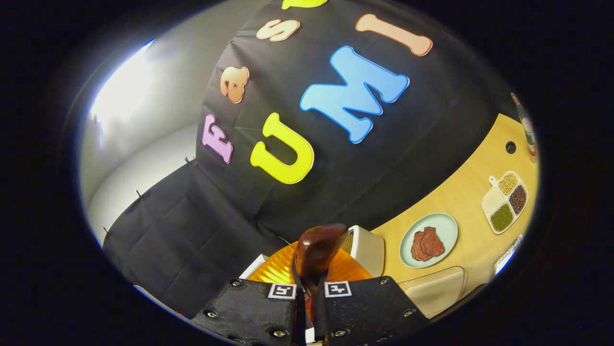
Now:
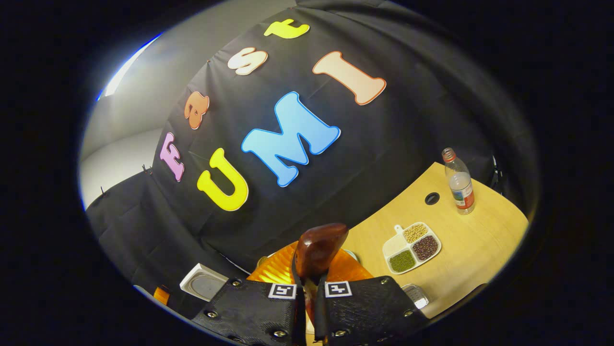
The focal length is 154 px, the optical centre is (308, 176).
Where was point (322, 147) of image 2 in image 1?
[394, 95]
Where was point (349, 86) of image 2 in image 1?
[400, 40]
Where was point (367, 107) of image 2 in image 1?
[426, 58]
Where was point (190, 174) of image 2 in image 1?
[240, 152]
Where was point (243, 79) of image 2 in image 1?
[282, 44]
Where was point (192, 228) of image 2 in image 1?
[247, 211]
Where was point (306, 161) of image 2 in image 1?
[380, 111]
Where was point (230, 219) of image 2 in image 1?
[292, 193]
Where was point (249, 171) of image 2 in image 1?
[311, 133]
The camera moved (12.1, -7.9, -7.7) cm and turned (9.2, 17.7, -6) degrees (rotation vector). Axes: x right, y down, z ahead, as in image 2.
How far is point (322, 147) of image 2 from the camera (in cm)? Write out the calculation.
Same point in image 1: (394, 95)
Lens distortion: too large to triangulate
Depth ≈ 57.3 cm
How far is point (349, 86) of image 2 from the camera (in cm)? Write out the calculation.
Same point in image 1: (400, 40)
Lens distortion: too large to triangulate
Depth ≈ 48.1 cm
